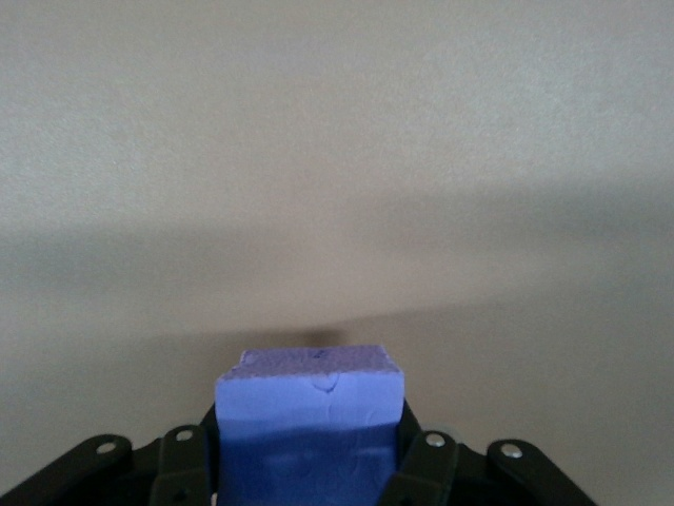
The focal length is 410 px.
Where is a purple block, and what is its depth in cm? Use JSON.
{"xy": [308, 415], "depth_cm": 12.7}
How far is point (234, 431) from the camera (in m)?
0.12
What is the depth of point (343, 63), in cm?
18.7
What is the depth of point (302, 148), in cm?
19.3
